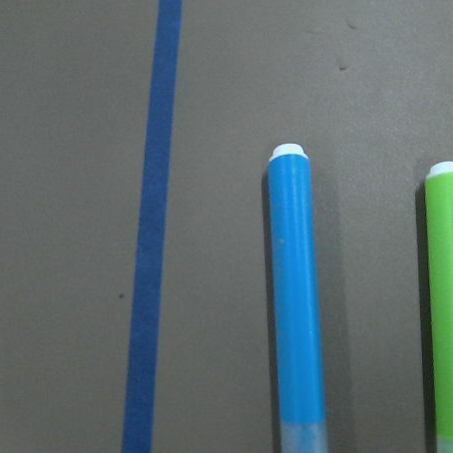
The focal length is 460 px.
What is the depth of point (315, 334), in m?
0.156
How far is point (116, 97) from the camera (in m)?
0.188
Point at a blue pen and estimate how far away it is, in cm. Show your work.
Location: (300, 378)
Edges: (275, 313), (317, 310)
Apparent size = √((317 - 275)² + (313 - 310)²) = 42 px
Real size ≈ 1.4 cm
Depth = focal length × real size / apparent size = 460 × 1.4 / 42 = 15.3 cm
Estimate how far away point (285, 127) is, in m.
0.187
